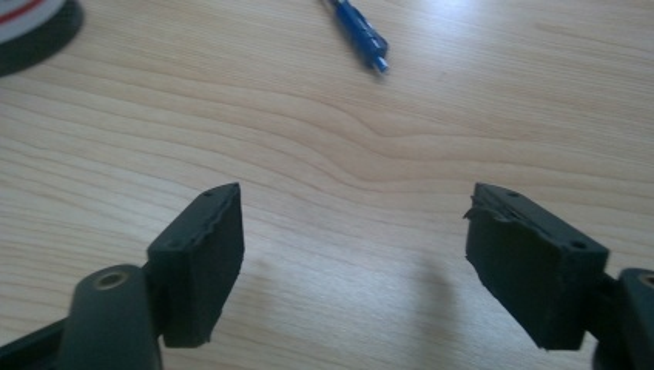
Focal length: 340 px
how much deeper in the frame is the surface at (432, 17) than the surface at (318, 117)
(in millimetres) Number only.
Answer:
44
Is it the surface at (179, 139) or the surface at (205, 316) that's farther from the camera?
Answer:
surface at (179, 139)
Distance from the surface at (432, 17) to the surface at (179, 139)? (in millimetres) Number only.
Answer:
158
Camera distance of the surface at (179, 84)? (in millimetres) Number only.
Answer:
164
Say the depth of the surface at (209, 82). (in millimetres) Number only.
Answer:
165
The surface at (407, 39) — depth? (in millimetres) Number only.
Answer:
185
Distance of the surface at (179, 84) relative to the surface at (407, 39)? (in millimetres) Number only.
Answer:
123
